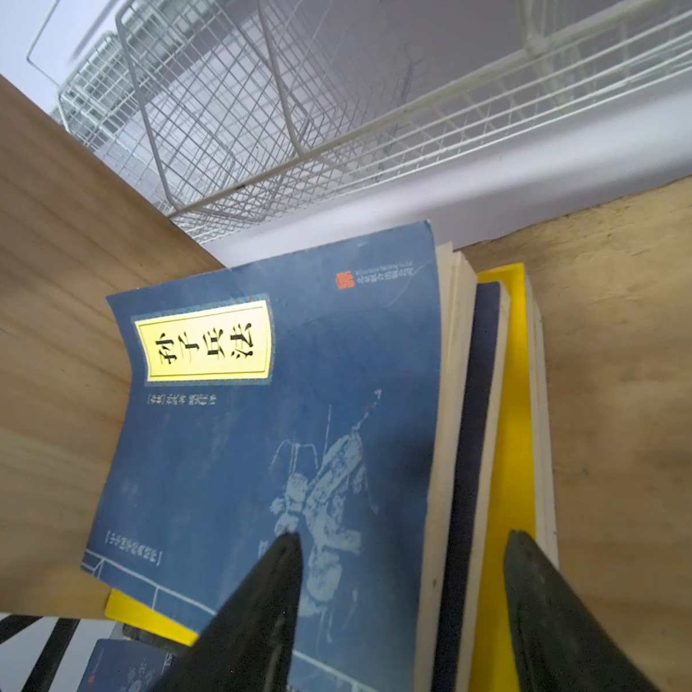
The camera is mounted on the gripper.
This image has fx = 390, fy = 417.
Question: Would the left-right distance between the yellow book at pixel x=512, y=420 and the top navy book at pixel x=273, y=431 start shrinking if the yellow book at pixel x=512, y=420 rolled toward the left of the picture?
Answer: Yes

Question: Of the right or left border of the picture, which does the yellow book at pixel x=512, y=420 sit nearer to?
Answer: Right

